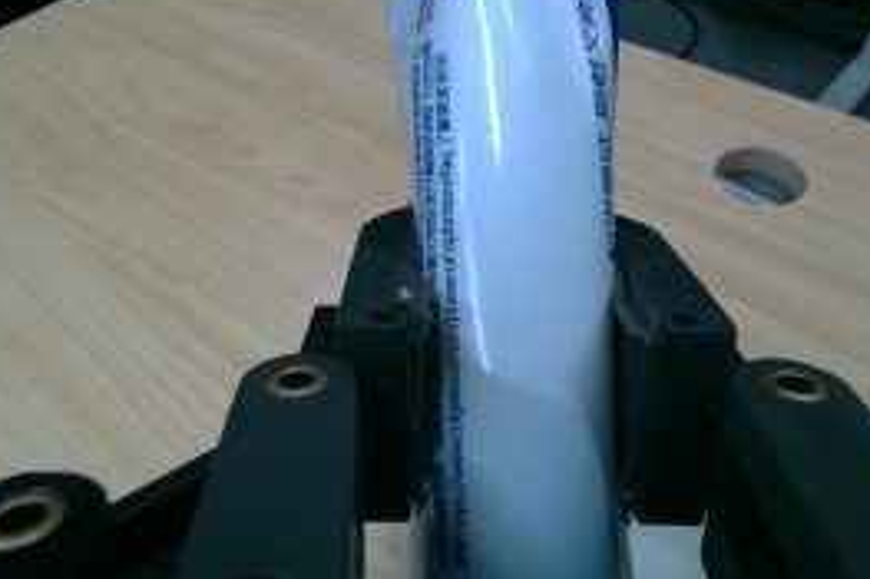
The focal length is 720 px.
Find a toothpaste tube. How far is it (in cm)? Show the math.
Pixel: (501, 11)
Edge pixels: (420, 247), (609, 240)
Size in pixels = √((609 − 420)² + (247 − 240)²) = 189 px
Actual size ≈ 2.3 cm
Depth = focal length × actual size ÷ size in pixels = 720 × 2.3 ÷ 189 = 8.8 cm
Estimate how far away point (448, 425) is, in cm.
8.3
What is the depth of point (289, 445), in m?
0.07
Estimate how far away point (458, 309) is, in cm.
8.5
